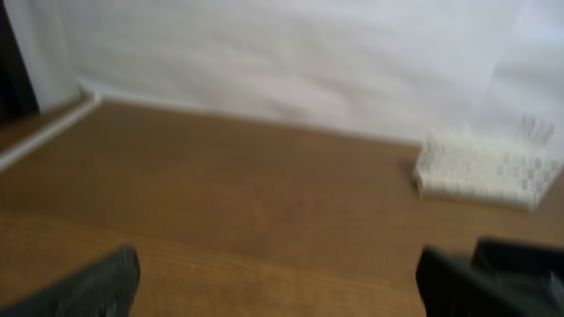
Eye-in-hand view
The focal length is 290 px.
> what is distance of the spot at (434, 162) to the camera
0.434 m
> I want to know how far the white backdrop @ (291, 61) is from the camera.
0.573 m
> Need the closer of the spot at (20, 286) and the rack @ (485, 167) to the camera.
The spot at (20, 286)
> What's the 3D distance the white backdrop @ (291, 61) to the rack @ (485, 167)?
0.382 m
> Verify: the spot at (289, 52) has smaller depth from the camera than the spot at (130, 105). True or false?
True
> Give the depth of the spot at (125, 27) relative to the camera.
0.599 m
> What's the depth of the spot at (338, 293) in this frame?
0.286 m
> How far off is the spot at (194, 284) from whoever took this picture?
0.281 m
